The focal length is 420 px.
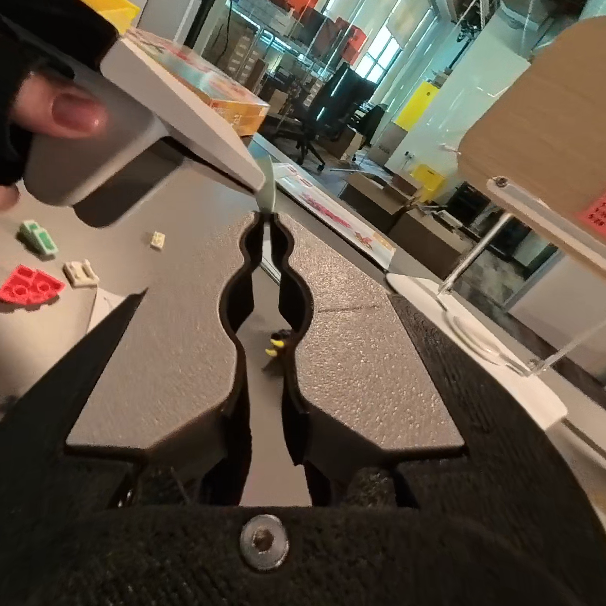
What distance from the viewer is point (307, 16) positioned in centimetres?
393.5

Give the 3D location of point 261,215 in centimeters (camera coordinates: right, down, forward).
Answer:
(-1.5, -3.1, 13.6)

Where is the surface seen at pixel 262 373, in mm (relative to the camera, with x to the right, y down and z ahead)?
(-28, 40, 262)

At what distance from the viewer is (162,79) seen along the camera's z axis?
123mm

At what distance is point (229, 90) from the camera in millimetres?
569

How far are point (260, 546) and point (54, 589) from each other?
0.078ft

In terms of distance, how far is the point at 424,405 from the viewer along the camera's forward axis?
76 mm

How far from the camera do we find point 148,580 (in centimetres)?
5.0

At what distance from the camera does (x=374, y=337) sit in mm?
88

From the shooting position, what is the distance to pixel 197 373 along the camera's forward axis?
0.078 meters

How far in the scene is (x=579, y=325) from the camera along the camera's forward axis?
3816 mm

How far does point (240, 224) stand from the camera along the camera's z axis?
119 millimetres

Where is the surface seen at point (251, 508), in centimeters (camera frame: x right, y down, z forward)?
(-0.7, 2.6, 5.7)
